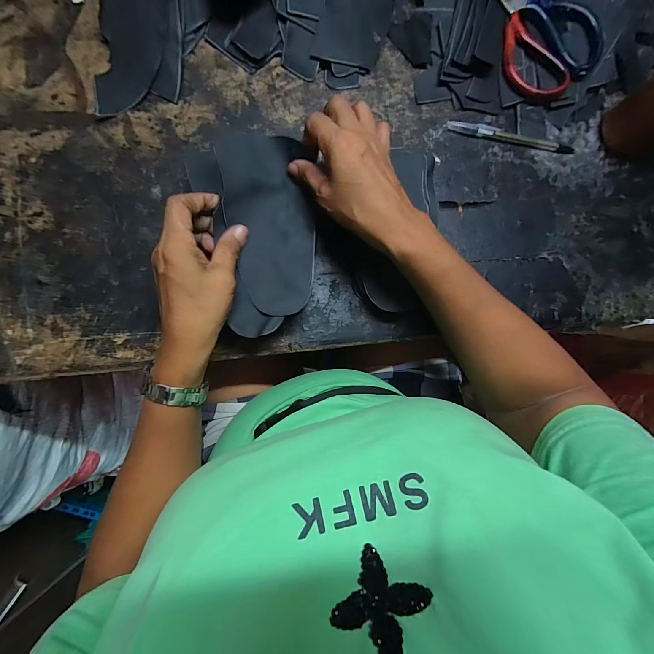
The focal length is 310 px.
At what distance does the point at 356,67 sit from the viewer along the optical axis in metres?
0.344

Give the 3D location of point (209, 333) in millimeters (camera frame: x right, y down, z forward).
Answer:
(-94, 5, 245)

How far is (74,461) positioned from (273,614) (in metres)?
0.599

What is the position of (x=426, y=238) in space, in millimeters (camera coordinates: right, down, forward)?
(80, -71, 247)

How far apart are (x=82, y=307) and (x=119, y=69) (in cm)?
25.1

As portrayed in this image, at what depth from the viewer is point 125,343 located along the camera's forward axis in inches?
11.98

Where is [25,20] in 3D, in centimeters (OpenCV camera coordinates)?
(-31.4, -31.9, 32.0)

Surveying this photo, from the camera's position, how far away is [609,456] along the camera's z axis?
0.189 metres

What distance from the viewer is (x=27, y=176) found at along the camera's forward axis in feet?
1.007

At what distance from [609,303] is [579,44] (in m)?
0.297

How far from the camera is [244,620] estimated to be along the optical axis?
0.131 metres

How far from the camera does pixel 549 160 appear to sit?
14.40 inches

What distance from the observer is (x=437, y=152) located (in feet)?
1.156

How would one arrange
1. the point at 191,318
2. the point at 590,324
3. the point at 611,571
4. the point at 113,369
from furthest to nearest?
1. the point at 590,324
2. the point at 113,369
3. the point at 191,318
4. the point at 611,571

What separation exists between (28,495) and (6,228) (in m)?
0.425

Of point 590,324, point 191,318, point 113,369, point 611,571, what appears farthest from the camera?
point 590,324

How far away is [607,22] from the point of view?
1.122 feet

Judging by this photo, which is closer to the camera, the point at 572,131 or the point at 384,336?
the point at 384,336

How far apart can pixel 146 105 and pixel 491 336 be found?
414mm

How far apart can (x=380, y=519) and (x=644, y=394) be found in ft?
2.297

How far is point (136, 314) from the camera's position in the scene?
30.9 centimetres

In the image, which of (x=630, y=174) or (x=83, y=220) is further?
(x=630, y=174)

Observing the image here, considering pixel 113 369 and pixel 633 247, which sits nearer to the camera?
pixel 113 369
